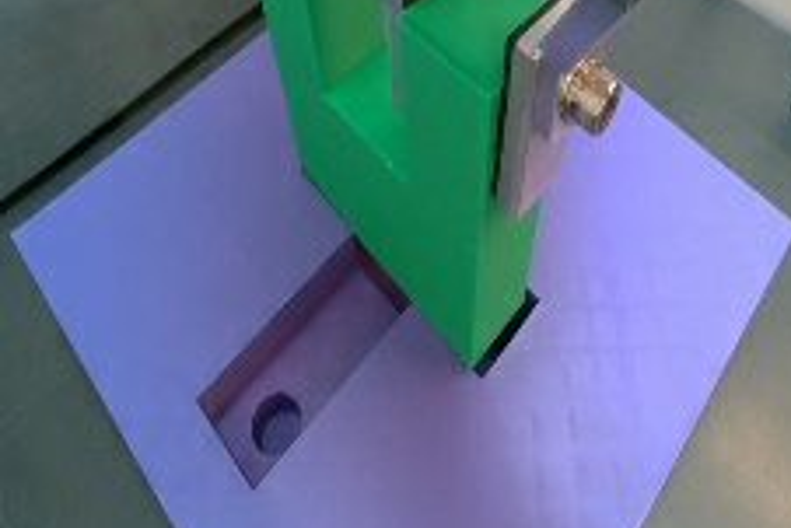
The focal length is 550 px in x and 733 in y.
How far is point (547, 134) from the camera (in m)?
0.12
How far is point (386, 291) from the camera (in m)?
0.23
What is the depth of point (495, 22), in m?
0.13
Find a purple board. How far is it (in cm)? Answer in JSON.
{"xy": [435, 522], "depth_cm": 17.8}
